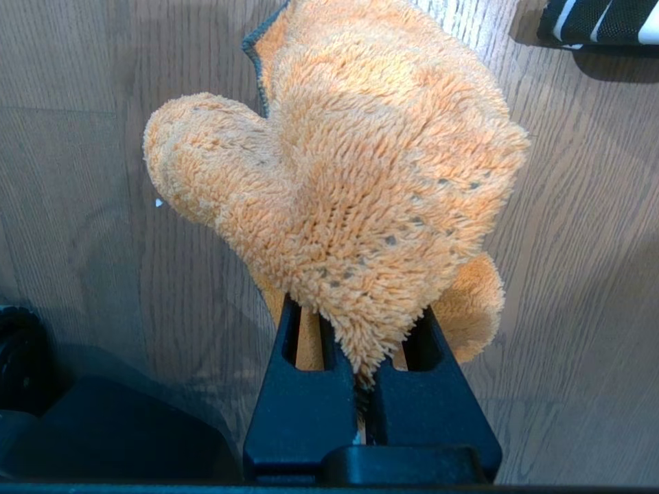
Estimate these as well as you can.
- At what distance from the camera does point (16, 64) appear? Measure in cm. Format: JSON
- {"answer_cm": 36.7}
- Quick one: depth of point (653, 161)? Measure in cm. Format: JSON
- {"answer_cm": 43.1}
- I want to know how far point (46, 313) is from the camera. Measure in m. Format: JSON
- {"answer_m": 0.474}
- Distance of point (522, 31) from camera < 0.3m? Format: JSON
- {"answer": false}
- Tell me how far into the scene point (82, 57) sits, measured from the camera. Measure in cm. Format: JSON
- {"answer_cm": 36.8}
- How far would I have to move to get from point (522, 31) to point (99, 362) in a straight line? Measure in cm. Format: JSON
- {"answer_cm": 55.6}
